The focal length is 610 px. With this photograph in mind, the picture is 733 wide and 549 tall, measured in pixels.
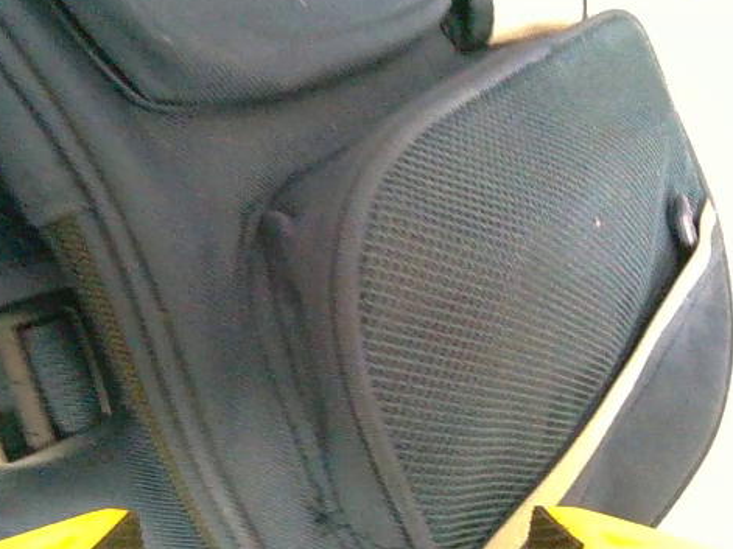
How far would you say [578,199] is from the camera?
0.183 metres

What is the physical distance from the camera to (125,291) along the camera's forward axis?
111 mm

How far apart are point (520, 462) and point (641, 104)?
14.0 centimetres

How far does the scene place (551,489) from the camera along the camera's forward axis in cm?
16.0

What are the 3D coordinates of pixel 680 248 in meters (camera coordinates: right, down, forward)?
(0.115, -0.009, 0.233)

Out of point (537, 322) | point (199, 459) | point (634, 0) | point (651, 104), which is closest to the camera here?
point (199, 459)

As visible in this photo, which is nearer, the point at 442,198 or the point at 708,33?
the point at 442,198

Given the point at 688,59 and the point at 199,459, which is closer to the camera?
the point at 199,459

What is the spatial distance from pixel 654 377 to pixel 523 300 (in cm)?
8.1

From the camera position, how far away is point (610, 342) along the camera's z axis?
19.0 cm

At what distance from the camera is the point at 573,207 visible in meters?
0.181

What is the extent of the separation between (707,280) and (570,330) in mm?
104

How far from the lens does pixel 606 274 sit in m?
0.190

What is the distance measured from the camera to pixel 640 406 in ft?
0.667

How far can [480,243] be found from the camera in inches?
5.93

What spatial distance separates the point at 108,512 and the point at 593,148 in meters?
0.170

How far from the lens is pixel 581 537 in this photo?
0.078 meters

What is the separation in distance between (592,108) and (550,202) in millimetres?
47

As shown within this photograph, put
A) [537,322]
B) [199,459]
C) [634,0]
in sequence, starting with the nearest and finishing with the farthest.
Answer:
[199,459] → [537,322] → [634,0]

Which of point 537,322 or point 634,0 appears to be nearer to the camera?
point 537,322

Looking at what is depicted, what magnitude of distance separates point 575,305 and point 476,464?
59 mm

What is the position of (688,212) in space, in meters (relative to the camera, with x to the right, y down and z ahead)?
(0.118, -0.023, 0.233)

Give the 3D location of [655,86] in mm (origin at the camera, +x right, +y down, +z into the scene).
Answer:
(107, -69, 237)
